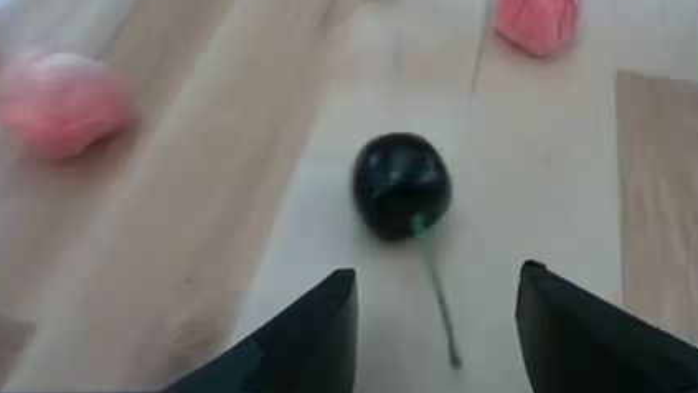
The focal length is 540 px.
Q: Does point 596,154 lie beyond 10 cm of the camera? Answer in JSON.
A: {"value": true}
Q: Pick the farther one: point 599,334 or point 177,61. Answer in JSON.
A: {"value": "point 177,61"}
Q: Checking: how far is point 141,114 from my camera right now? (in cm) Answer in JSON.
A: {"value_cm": 16.8}
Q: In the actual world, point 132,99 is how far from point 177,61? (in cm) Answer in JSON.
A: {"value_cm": 2.0}
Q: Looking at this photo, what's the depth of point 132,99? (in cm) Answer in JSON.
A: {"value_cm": 17.2}
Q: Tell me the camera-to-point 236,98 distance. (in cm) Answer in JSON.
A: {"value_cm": 17.1}
